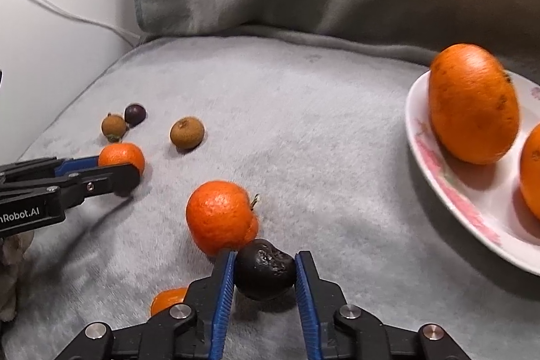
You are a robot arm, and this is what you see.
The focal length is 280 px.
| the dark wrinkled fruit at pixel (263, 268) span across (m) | 0.03 |
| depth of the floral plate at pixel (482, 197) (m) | 0.13 |
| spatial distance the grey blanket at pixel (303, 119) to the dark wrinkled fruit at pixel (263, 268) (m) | 0.13 |
